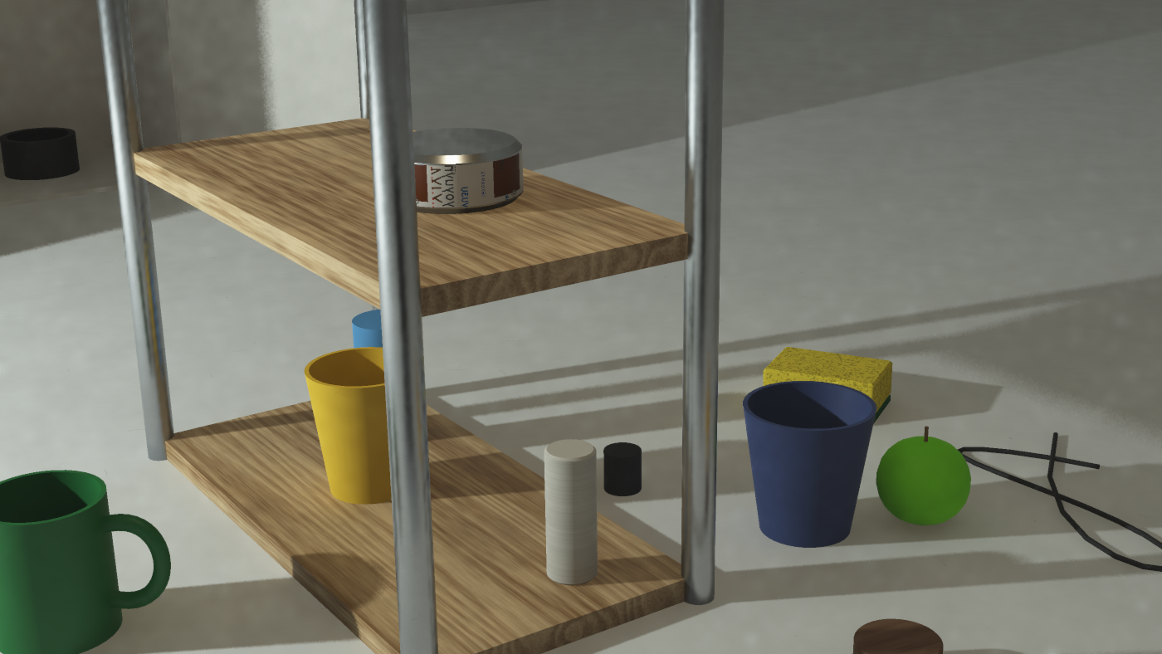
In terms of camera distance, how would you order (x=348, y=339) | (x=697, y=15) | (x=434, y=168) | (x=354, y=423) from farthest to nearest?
1. (x=348, y=339)
2. (x=354, y=423)
3. (x=434, y=168)
4. (x=697, y=15)

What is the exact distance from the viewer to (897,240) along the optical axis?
1683 millimetres

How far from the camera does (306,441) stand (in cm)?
114.9

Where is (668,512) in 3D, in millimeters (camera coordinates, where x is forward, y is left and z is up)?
(1064, -60, -126)

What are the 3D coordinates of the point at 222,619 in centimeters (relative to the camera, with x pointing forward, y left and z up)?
(93.5, 21.5, -17.5)

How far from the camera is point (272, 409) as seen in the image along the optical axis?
1249 millimetres

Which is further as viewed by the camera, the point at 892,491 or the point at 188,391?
the point at 188,391

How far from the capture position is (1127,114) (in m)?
2.29

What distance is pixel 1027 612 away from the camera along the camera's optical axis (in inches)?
36.62

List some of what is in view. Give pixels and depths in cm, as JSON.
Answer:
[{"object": "can", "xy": [466, 170], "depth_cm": 90.6}]

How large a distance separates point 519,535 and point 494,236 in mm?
226

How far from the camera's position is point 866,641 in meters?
0.86

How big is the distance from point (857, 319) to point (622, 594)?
1.922ft

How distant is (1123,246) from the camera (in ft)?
5.42

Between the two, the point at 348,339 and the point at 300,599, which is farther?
the point at 348,339

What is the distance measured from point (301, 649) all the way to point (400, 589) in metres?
0.11

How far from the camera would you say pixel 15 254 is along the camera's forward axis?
65.99 inches

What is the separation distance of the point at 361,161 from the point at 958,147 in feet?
4.09
